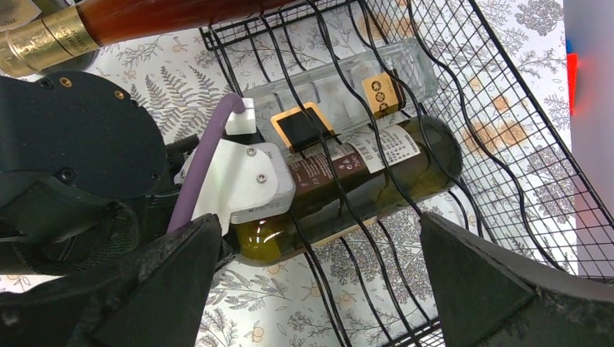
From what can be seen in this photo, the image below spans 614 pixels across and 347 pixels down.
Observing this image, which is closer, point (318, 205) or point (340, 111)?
point (318, 205)

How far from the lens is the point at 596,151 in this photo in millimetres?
396

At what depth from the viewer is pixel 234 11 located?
0.272 m

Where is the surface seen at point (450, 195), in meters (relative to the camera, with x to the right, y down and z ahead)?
(0.155, 0.024, 0.384)

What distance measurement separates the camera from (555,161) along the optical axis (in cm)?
40.0

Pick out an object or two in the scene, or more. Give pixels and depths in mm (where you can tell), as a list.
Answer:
- wine rack (540, 172)
- wine bottle (364, 168): 270 mm
- clear bottle (340, 81)

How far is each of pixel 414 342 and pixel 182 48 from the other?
0.396 metres

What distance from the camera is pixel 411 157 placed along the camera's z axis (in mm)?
277

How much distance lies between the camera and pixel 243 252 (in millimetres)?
243

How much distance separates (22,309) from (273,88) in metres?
0.272

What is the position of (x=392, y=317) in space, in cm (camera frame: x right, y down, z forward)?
(8.5, 14.2, 35.0)

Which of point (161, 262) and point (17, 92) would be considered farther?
point (17, 92)

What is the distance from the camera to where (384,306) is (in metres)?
0.352

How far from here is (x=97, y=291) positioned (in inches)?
2.85

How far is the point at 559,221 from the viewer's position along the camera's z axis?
381mm

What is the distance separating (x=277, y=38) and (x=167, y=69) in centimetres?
12.9

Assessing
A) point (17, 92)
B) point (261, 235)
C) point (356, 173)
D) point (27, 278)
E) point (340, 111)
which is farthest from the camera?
point (27, 278)
